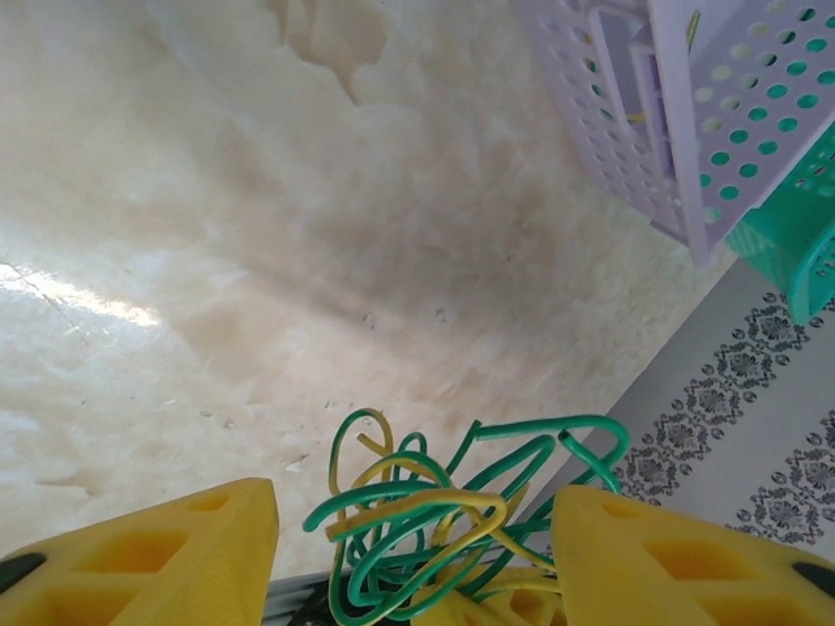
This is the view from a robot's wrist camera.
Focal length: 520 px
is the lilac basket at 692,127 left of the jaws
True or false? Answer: False.
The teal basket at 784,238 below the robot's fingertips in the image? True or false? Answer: False.
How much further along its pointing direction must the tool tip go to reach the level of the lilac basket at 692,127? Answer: Still 4.3 inches.
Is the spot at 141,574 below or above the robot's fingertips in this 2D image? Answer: In the 2D image, the spot at 141,574 is below the robot's fingertips.
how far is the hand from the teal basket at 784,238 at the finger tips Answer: I'd put it at 13.8 inches.
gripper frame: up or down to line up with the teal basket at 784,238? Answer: You'd move down.
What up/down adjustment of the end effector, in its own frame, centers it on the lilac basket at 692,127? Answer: Should be 2.2 inches up.
